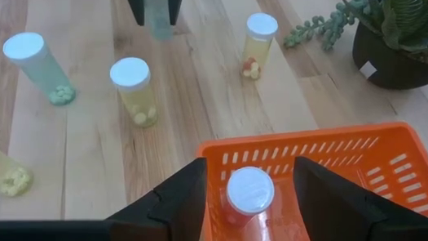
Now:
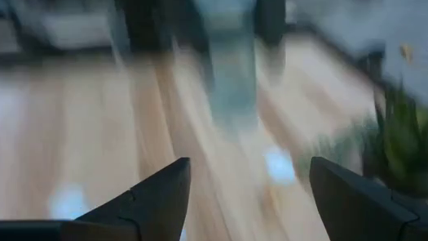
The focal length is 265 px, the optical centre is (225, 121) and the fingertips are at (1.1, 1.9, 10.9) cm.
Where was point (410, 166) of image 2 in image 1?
[406, 35]
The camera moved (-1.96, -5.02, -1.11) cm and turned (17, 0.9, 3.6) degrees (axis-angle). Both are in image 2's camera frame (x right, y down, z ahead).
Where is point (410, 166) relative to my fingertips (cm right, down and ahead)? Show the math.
In image 1: (406, 35)
Lens distortion: small
Without the rotation = (406, 35) rotated by (-17, -0.9, -3.6) degrees = (387, 107)
Shift in y = 107 - 166 = -59 px
Pixels from centre = 107 - 121 = -14 px
Depth = (focal length * move down - pixels from centre * move ahead) / shift = (265 * (-5.02) - (-14) * (-1.11)) / (-59) = (-1330.3 - 15.54) / (-59) = -1345.84 / (-59) = 22.8 cm
Right of the camera ~ 16.1 cm
Down from the camera ~ 3.9 cm
From the fingertips = (right, down, depth) - fingertips = (16.1, 3.9, 22.8) - (1.1, 1.9, 10.9) = (15.0, 2.0, 11.9) cm
Between the fingers? no
